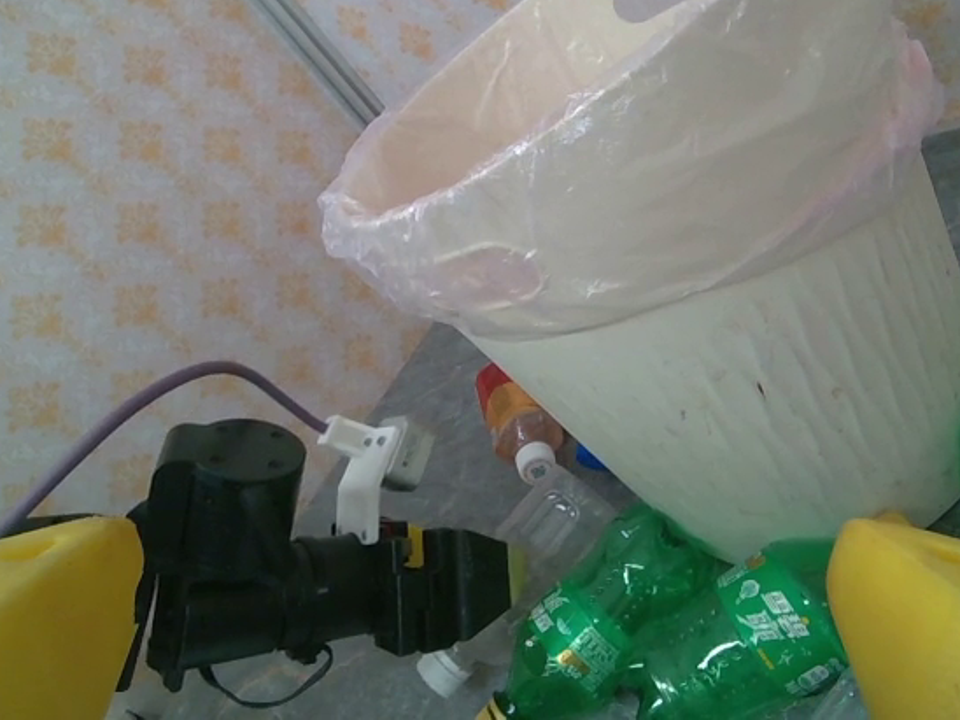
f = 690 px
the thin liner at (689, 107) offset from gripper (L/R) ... 6 cm right
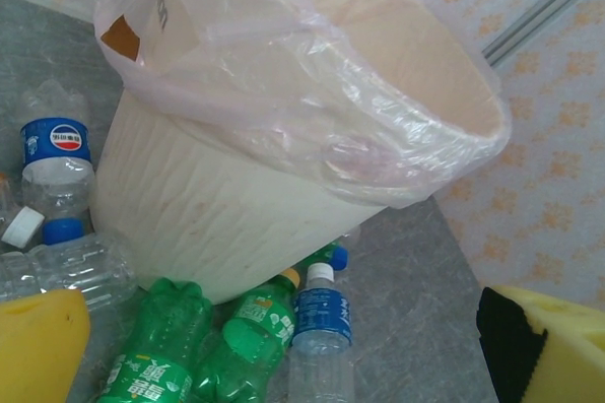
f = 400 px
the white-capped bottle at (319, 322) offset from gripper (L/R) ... 4 cm right
